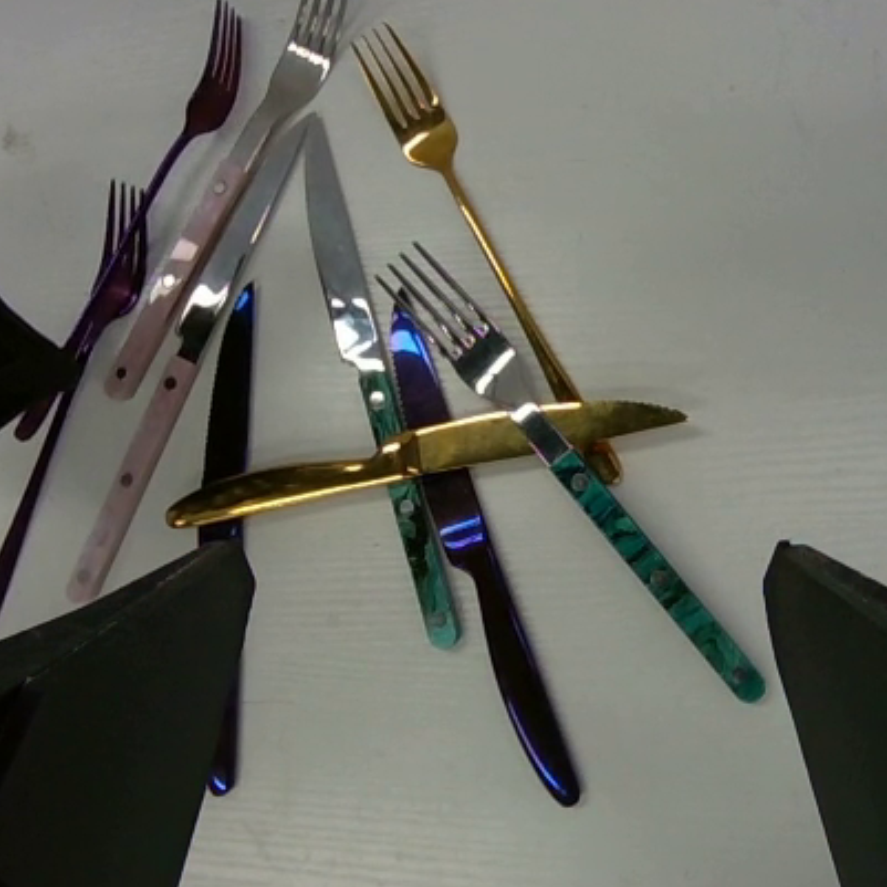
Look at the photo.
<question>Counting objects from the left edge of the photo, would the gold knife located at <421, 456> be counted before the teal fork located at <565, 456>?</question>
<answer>Yes.</answer>
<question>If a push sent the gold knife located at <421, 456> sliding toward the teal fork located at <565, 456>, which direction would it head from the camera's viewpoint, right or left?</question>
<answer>Right.</answer>
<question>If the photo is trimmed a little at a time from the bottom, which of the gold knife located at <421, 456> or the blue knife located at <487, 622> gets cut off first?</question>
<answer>The blue knife.</answer>
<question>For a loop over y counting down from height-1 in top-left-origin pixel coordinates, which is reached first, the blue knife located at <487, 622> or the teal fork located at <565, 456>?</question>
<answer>The blue knife.</answer>
